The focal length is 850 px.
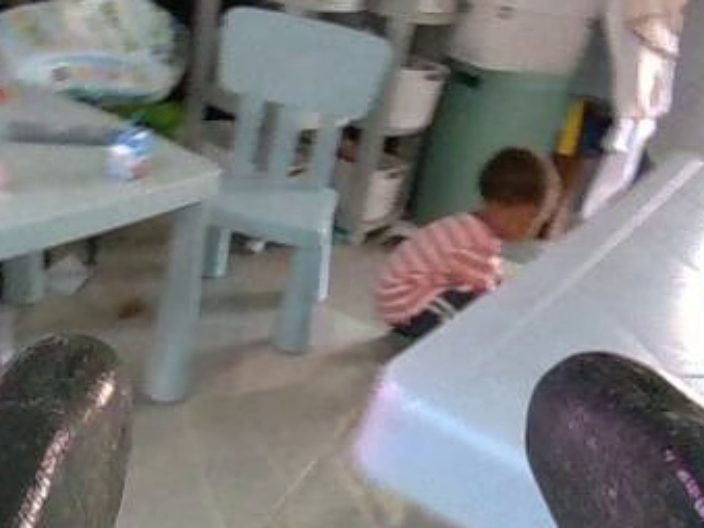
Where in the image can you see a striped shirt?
[445, 240]

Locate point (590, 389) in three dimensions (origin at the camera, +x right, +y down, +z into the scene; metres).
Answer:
(0.026, 0.014, 0.095)

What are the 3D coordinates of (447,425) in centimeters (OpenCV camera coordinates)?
(3.7, 6.3, 33.4)

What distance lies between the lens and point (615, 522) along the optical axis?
8.6cm

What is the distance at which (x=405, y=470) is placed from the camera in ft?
1.14

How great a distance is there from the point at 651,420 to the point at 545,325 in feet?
1.18

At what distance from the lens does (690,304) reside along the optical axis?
0.52m

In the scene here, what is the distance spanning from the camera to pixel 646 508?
8.0 centimetres

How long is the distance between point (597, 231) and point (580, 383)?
0.54m

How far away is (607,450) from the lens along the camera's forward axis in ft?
0.29

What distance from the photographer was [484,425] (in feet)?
1.09

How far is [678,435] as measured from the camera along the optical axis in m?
0.08

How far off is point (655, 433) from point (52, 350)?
0.06m

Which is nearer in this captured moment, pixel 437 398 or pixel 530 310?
pixel 437 398

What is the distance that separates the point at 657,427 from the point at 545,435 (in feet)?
0.08

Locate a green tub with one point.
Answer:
[497,134]

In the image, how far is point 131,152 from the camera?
1228mm
